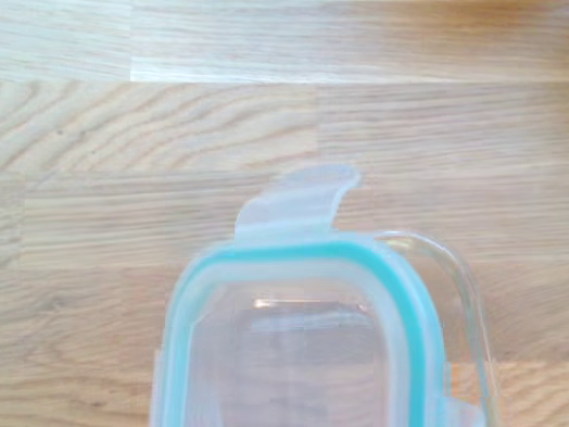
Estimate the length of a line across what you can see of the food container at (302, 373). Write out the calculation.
Actual span ≈ 16.0 cm
Edges: (165, 333), (485, 333)
Apparent span = 485 − 165 = 320 px
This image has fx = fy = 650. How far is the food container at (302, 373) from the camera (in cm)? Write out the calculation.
Depth = focal length × actual span / apparent span = 650 × 16.0 / 320 = 32.5 cm
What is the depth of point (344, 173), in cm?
34.7
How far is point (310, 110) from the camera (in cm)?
35.5
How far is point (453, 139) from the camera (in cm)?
35.5
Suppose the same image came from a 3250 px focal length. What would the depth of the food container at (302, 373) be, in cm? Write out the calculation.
Depth = focal length × actual span / apparent span = 3250 × 16.0 / 320 = 162.5 cm
